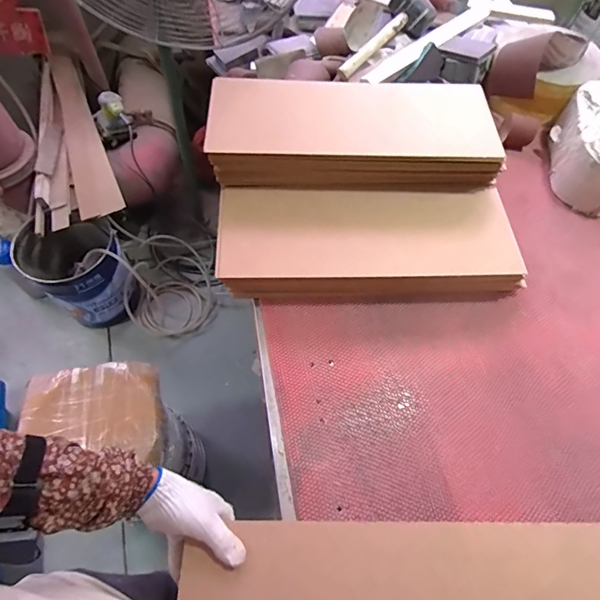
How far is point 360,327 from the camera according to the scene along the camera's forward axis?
2.409 feet

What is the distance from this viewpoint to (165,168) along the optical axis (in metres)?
1.549

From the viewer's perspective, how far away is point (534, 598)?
18.74 inches

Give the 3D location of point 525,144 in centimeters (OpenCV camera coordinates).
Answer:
(51.8, -35.7, 92.8)

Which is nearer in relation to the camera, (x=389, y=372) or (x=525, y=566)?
(x=525, y=566)

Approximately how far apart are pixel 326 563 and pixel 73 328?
1297mm

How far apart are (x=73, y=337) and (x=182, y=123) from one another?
84.8 centimetres

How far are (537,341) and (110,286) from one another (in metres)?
1.176

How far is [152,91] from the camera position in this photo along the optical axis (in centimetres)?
173.5

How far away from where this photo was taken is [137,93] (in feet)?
5.599

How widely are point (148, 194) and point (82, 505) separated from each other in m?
1.319

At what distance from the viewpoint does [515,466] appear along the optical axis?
636 millimetres

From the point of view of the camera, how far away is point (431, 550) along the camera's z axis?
0.505 m

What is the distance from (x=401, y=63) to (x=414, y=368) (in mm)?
713

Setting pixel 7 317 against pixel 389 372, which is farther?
pixel 7 317

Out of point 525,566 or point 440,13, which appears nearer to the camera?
point 525,566

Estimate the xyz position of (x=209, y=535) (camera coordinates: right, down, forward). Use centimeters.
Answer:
(-10.7, 27.9, 48.0)

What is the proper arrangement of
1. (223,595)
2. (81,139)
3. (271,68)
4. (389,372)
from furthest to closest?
(81,139) → (271,68) → (389,372) → (223,595)

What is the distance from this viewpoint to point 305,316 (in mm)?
740

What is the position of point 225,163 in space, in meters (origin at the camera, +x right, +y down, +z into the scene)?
(-0.134, -0.246, 0.728)

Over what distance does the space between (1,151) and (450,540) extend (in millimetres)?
1564

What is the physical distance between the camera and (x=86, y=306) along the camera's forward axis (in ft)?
4.378

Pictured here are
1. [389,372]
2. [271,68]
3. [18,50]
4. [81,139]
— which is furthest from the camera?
[81,139]
